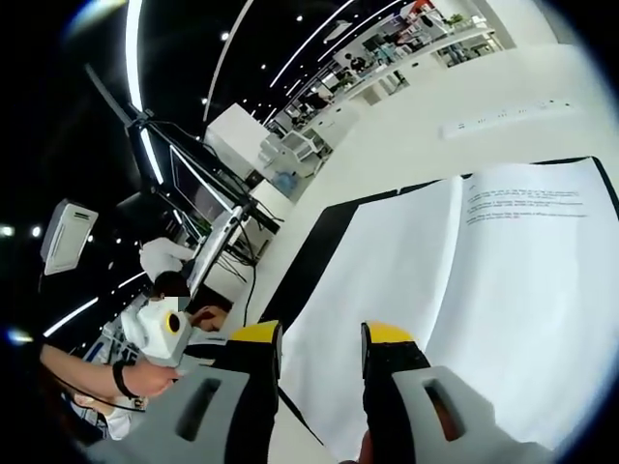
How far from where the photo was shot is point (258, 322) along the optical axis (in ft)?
1.120

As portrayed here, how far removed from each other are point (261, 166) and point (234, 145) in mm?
794

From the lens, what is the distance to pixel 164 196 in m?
1.241

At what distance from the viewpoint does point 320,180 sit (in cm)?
60.6

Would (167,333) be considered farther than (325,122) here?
No

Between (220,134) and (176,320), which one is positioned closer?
(176,320)

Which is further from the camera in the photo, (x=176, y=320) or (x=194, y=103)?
(x=194, y=103)

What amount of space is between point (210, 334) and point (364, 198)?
0.323m

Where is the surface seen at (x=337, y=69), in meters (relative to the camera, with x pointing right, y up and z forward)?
(0.497, 4.234, 3.864)

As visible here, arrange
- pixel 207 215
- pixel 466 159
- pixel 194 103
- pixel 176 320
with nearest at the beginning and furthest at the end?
1. pixel 176 320
2. pixel 466 159
3. pixel 207 215
4. pixel 194 103

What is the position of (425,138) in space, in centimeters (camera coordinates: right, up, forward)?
(20.4, 18.6, 31.6)

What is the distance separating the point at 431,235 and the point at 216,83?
168.70 inches

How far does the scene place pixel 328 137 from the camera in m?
2.638

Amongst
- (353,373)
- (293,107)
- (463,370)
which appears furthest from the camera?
(293,107)

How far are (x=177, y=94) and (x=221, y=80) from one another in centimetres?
108.9

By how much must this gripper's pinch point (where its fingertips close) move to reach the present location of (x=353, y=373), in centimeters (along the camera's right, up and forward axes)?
(2.9, -6.2, 2.7)

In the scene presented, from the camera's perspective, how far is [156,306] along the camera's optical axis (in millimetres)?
171

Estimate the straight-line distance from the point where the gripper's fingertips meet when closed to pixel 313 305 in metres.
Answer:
0.141

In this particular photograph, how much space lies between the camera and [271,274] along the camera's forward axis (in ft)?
1.423

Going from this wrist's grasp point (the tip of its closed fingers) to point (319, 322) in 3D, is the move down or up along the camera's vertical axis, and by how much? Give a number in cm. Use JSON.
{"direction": "down", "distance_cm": 4.3}

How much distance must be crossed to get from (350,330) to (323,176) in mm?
502

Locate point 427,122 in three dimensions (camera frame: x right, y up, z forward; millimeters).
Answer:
(239, 250, 349)

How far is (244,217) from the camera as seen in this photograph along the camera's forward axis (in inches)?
19.37

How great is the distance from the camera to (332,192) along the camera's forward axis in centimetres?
47.2

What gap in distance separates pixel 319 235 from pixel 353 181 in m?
0.144

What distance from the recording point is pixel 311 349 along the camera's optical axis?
211mm

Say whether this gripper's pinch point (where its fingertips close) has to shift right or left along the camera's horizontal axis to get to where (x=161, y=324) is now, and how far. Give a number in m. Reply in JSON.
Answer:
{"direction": "left", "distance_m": 0.171}
